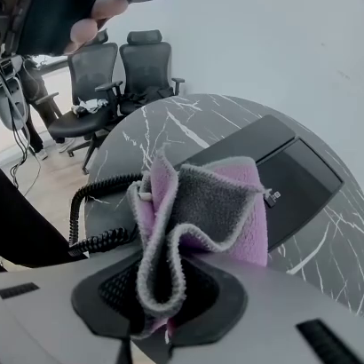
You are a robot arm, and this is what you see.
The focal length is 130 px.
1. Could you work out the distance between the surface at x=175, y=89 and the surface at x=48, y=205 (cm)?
roughly 162.5cm
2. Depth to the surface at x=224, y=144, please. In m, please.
roughly 0.155m
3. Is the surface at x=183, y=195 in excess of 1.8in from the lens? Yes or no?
yes
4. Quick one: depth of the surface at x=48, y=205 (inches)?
roughly 32.4in
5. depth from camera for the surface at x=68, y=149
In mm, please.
roughly 1157mm
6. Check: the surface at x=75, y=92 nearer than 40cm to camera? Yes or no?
no
